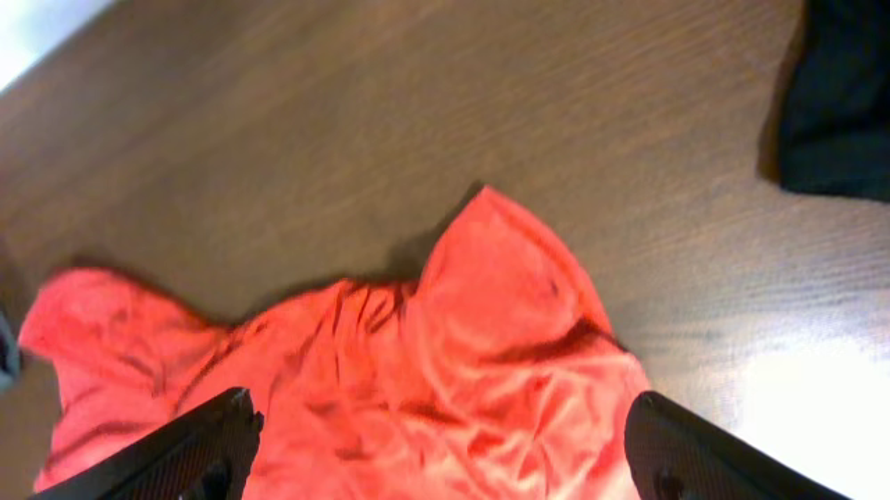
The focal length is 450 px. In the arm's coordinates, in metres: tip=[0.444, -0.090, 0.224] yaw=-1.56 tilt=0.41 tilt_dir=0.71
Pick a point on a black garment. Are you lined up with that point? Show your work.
Black garment: at (836, 113)
Spot straight below the gripper: (531, 262)
Gap right in the picture: about 0.169 m
Gap up in the picture: about 0.093 m
Picture right, in the arm's axes = (cos(yaw), sin(yaw)) = (cos(-1.56), sin(-1.56)) = (0.011, -1.000)
Picture up, in the arm's axes = (-sin(yaw), cos(yaw)) = (1.000, 0.011)
Move = gap right * picture right + gap up * picture up = 0.169 * (0.011, -1.000) + 0.093 * (1.000, 0.011) = (0.095, -0.168) m
Target = tip + move = (0.444, -0.090) + (0.095, -0.168) = (0.539, -0.258) m
Distance to move = sqrt(0.095^2 + (-0.168)^2) = 0.193 m
Lined up (within 0.02 m)? 0.193 >= 0.02, so no
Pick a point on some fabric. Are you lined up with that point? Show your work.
Fabric: at (442, 386)
Spot straight below the gripper: (531, 262)
Gap right in the picture: about -0.056 m
Gap up in the picture: about -0.086 m
Picture right, in the arm's axes = (cos(yaw), sin(yaw)) = (cos(-1.56), sin(-1.56)) = (0.011, -1.000)
Picture up, in the arm's axes = (-sin(yaw), cos(yaw)) = (1.000, 0.011)
Move = gap right * picture right + gap up * picture up = -0.056 * (0.011, -1.000) + (-0.086) * (1.000, 0.011) = (-0.087, 0.055) m
Target = tip + move = (0.444, -0.090) + (-0.087, 0.055) = (0.357, -0.035) m
Distance to move = sqrt((-0.087)^2 + 0.055^2) = 0.103 m
Lined up (within 0.02 m)? 0.103 >= 0.02, so no
